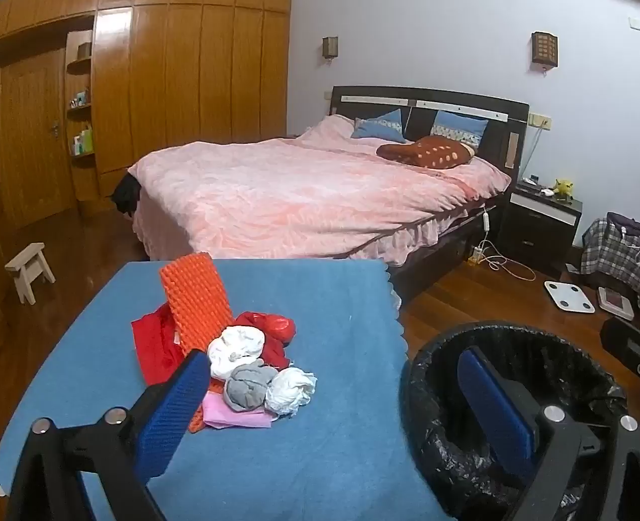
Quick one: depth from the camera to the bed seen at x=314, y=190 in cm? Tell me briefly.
The depth of the bed seen at x=314, y=190 is 99cm.
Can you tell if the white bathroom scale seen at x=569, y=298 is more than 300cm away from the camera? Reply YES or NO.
NO
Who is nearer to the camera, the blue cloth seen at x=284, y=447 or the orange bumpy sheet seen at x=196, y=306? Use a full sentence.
Depth-wise, of the blue cloth seen at x=284, y=447 and the orange bumpy sheet seen at x=196, y=306, the nearer is the blue cloth.
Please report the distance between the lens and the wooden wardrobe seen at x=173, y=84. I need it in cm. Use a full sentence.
The wooden wardrobe seen at x=173, y=84 is at a depth of 208cm.
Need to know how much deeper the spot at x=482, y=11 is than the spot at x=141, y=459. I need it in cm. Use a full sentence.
The depth of the spot at x=482, y=11 exceeds that of the spot at x=141, y=459 by 120cm.
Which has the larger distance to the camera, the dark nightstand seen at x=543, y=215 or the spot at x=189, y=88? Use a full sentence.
Given the dark nightstand seen at x=543, y=215 and the spot at x=189, y=88, the farther one from the lens is the spot at x=189, y=88.
